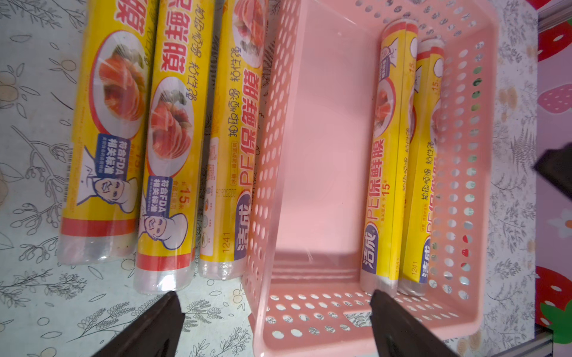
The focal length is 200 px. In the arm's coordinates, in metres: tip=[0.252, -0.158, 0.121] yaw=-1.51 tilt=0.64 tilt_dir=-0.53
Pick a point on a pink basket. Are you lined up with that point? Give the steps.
Pink basket: at (308, 301)
Where the gripper would land if lowered straight down: (261, 276)
Offset right in the picture ≈ 0.060 m
Offset up in the picture ≈ -0.047 m
Picture right, in the arm's axes = (cos(yaw), sin(yaw)) = (cos(-1.51), sin(-1.51)) = (0.061, -0.998)
Picture up, in the arm's axes = (-sin(yaw), cos(yaw)) = (0.998, 0.061)
Move = offset right × picture right + offset up × picture up = 0.060 × (0.061, -0.998) + (-0.047) × (0.998, 0.061) = (-0.043, -0.063) m
Target = tip + move = (0.252, -0.158) + (-0.043, -0.063) = (0.209, -0.221) m
Distance to move = √((-0.043)² + (-0.063)²) = 0.076 m
Lined up (within 0.02 m)? 0.076 ≥ 0.02, so no
